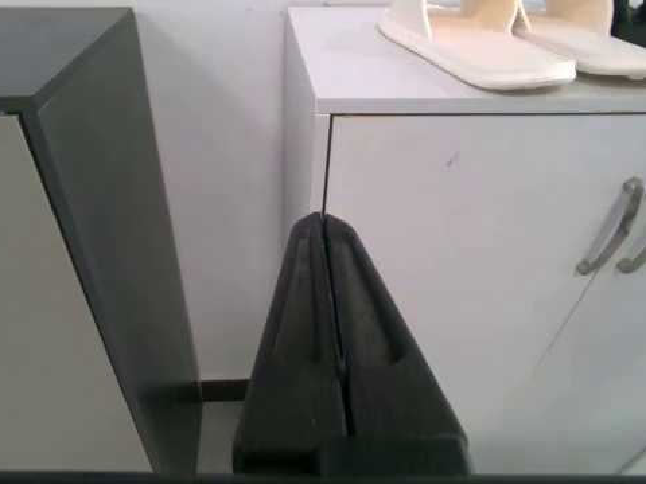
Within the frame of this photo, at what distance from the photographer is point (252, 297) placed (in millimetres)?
528

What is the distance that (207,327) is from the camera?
1.816ft

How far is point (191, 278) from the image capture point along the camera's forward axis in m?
0.492

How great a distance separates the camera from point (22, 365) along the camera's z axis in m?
0.260

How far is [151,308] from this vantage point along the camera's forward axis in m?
0.347

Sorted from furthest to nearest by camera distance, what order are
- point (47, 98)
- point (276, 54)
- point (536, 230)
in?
point (276, 54)
point (536, 230)
point (47, 98)

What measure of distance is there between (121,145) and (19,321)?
0.122 m

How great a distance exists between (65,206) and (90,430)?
22.1cm

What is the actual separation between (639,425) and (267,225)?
407 millimetres

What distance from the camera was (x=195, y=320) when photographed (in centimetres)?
54.2

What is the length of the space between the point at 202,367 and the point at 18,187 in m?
0.473

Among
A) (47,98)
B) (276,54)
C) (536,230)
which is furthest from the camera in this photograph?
(276,54)

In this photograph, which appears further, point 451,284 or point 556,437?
point 556,437

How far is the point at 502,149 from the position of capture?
0.693 ft

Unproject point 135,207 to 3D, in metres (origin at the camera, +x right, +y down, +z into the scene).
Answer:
(-0.134, -0.024, 0.302)

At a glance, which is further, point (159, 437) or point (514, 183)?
point (159, 437)

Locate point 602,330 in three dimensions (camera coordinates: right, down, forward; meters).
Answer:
(0.194, 0.062, 0.319)

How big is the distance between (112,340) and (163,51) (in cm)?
21.6

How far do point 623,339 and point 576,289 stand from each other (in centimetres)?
8.5

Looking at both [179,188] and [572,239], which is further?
[179,188]

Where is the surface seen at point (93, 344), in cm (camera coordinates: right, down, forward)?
(-14.1, 6.4, 25.7)

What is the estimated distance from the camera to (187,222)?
433 mm

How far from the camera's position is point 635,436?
0.450 m
